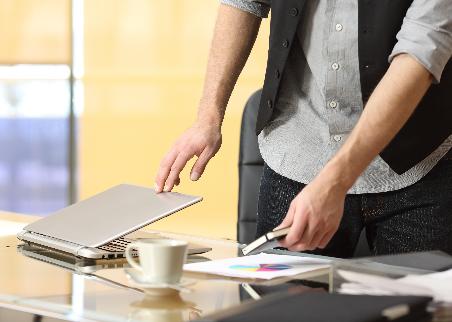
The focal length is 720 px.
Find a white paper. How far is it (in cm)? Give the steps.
Location: (259, 266)
Opposite edges: (183, 268), (330, 263)
Size in pixels = √((330 − 183)² + (268 − 263)²) = 147 px
Physical size ≈ 27.5 cm
Distance = focal length × physical size ÷ size in pixels = 720 × 27.5 ÷ 147 = 134.7 cm
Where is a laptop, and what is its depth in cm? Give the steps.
Location: (108, 222)
Opposite edges: (20, 239), (201, 199)
Size in pixels = √((201 − 20)² + (239 − 199)²) = 185 px
Physical size ≈ 38.0 cm
Distance = focal length × physical size ÷ size in pixels = 720 × 38.0 ÷ 185 = 147.9 cm
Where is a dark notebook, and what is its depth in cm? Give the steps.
Location: (327, 309)
Opposite edges: (200, 320), (425, 307)
Size in pixels = √((425 − 200)² + (320 − 307)²) = 225 px
Physical size ≈ 29.8 cm
Distance = focal length × physical size ÷ size in pixels = 720 × 29.8 ÷ 225 = 95.4 cm
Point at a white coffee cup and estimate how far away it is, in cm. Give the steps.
Location: (159, 259)
Opposite edges: (125, 254), (184, 262)
Size in pixels = √((184 − 125)² + (262 − 254)²) = 60 px
Physical size ≈ 9.3 cm
Distance = focal length × physical size ÷ size in pixels = 720 × 9.3 ÷ 60 = 111.6 cm
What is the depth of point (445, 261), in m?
1.197
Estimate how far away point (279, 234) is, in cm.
124.5
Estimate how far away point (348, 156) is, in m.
1.379
